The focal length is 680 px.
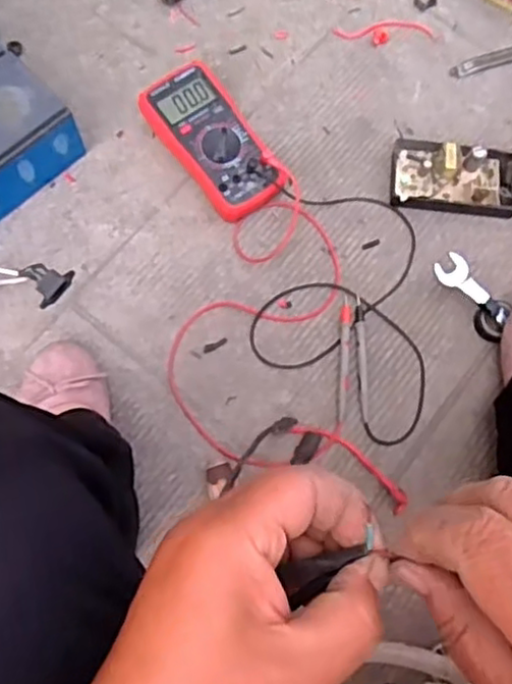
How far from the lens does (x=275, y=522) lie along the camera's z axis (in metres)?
0.233

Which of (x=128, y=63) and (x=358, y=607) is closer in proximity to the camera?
(x=358, y=607)

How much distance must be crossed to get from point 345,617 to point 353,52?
789 mm

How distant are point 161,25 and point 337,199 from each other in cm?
32.5

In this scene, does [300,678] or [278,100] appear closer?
[300,678]

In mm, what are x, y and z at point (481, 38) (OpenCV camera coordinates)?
(296, -397, 875)

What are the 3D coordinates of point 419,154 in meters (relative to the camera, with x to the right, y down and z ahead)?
(0.195, -0.223, 0.803)

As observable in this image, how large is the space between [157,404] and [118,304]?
12.2cm

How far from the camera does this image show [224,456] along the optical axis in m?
0.703

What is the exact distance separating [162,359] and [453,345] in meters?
0.323

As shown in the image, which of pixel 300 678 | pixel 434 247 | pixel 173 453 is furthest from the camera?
pixel 434 247

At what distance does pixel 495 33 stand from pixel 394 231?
1.067 feet

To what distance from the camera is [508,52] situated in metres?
0.859

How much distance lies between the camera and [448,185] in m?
0.790

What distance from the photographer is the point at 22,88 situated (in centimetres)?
73.1

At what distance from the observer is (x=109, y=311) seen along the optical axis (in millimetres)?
762

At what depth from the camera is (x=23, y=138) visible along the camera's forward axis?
72.5 centimetres

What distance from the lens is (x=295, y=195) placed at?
2.535ft

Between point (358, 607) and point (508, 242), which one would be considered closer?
point (358, 607)

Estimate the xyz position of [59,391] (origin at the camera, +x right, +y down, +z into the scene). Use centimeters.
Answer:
(-19.8, 5.0, 69.4)

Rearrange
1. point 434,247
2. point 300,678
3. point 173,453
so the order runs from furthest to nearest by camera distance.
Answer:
point 434,247 > point 173,453 > point 300,678

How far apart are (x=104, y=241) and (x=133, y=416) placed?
20.7 centimetres

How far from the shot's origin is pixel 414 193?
78.6 cm
